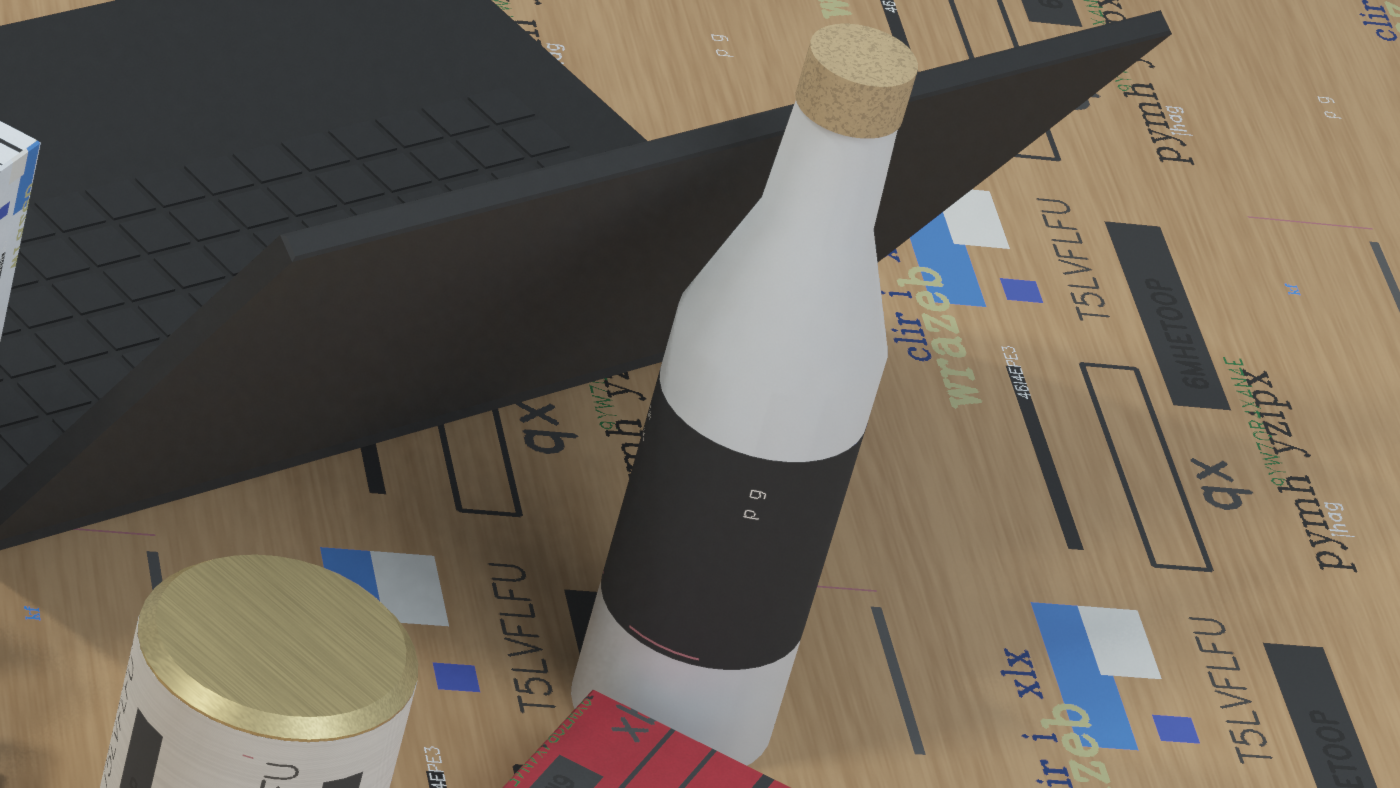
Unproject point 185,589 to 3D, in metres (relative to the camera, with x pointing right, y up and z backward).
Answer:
(-0.134, -0.051, -1.590)

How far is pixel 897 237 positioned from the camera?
1.902 m

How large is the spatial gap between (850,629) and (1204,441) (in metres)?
0.179

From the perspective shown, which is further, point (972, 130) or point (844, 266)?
point (972, 130)

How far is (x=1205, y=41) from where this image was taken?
2.155m

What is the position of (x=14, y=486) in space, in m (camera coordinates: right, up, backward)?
(-0.194, -0.026, -1.730)

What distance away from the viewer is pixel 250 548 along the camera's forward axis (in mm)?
1793

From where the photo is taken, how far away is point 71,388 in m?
1.814

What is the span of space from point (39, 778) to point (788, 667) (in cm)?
21.9

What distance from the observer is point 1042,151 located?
6.796ft

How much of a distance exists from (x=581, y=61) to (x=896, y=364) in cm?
17.7

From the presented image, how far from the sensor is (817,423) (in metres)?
1.685

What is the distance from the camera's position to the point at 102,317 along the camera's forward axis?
184.7cm

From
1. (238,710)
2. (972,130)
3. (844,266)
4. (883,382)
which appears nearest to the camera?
(238,710)

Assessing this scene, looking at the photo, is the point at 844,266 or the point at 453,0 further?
the point at 453,0

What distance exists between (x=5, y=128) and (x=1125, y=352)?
48.2 cm

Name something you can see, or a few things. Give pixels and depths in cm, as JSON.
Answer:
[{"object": "bottle", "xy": [756, 422], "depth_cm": 168.2}]

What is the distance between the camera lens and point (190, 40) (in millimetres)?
1983
